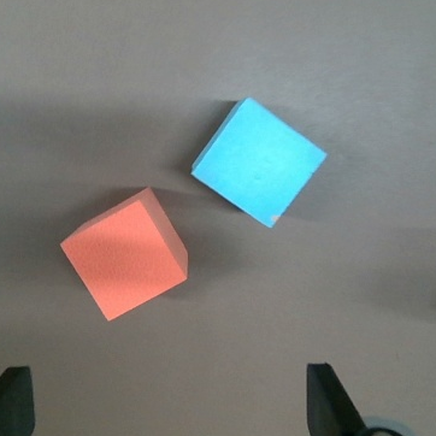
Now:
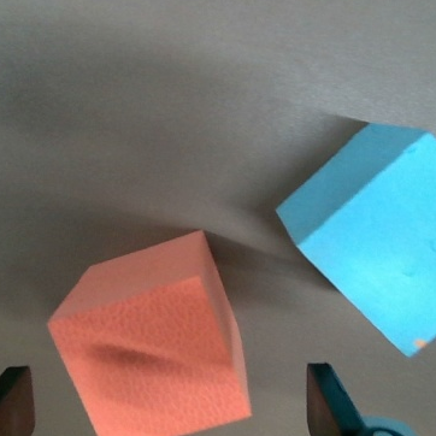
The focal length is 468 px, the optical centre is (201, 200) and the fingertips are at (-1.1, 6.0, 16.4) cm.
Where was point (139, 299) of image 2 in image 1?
[109, 220]
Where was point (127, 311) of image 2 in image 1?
[104, 228]
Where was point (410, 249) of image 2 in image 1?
[255, 164]
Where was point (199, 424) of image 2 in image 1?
[157, 288]
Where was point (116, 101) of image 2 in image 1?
[80, 116]
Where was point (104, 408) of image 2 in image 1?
[100, 288]
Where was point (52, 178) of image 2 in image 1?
[50, 171]
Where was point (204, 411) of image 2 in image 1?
[158, 279]
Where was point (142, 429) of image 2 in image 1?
[125, 298]
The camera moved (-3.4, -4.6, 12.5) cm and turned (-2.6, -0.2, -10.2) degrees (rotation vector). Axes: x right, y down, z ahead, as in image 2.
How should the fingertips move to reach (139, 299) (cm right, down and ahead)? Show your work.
Match in image 1: (109, 220)
Lens distortion: small
With the camera's turn undone = (109, 220) rotated by (2.6, 0.2, 10.2) degrees = (110, 182)
Parallax in y = 182 - 299 = -117 px
Pixels from centre = 182 - 200 = -18 px
Depth = (focal length * move down - pixels from centre * move ahead) / parallax = (468 * (-4.6) - (-18) * 12.5) / (-117) = (-2152.8 - (-225)) / (-117) = -1927.8 / (-117) = 16.5 cm
Right of the camera = (x - centre x) * depth / focal length = (139 - 201) * 16.5 / 468 = -2.2 cm
Down from the camera = (y - centre y) * depth / focal length = (299 - 200) * 16.5 / 468 = 3.5 cm
Offset = (right, down, depth) - fingertips = (-2.2, 3.5, 16.5) - (-1.1, 6.0, 16.4) = (-1.1, -2.5, 0.1) cm
Between the fingers? no
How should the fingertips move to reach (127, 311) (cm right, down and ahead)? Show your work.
Match in image 1: (104, 228)
Lens distortion: small
With the camera's turn undone = (104, 228) rotated by (2.6, 0.2, 10.2) degrees = (104, 189)
Parallax in y = 189 - 311 = -122 px
Pixels from centre = 189 - 200 = -11 px
Depth = (focal length * move down - pixels from centre * move ahead) / parallax = (468 * (-4.6) - (-11) * 12.5) / (-122) = (-2152.8 - (-137.5)) / (-122) = -2015.3 / (-122) = 16.5 cm
Right of the camera = (x - centre x) * depth / focal length = (127 - 201) * 16.5 / 468 = -2.6 cm
Down from the camera = (y - centre y) * depth / focal length = (311 - 200) * 16.5 / 468 = 3.9 cm
Offset = (right, down, depth) - fingertips = (-2.6, 3.9, 16.5) - (-1.1, 6.0, 16.4) = (-1.5, -2.1, 0.1) cm
Between the fingers? no
